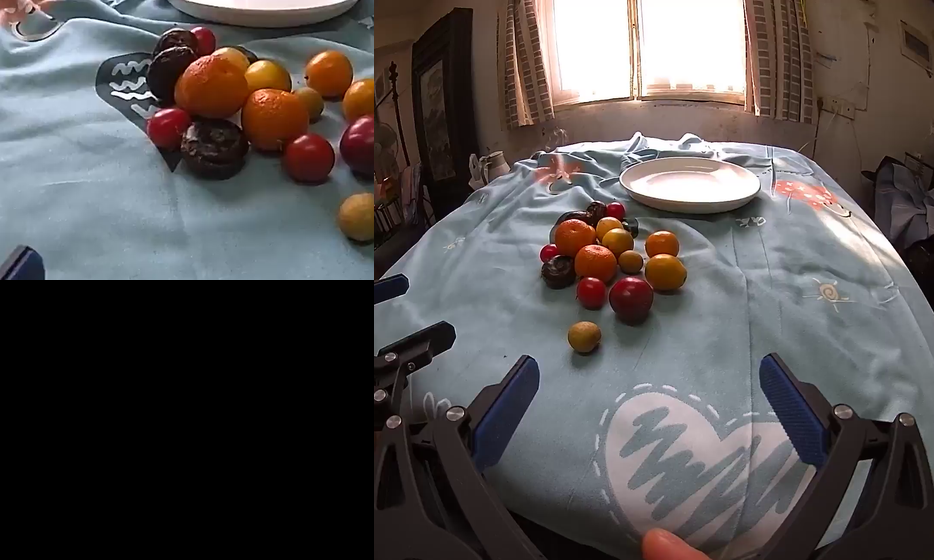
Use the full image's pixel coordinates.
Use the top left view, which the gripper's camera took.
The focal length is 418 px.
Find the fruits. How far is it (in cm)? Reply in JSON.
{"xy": [267, 113], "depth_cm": 26.4}
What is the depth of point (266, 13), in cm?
39.0
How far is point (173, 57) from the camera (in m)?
0.32
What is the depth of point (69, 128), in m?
0.31
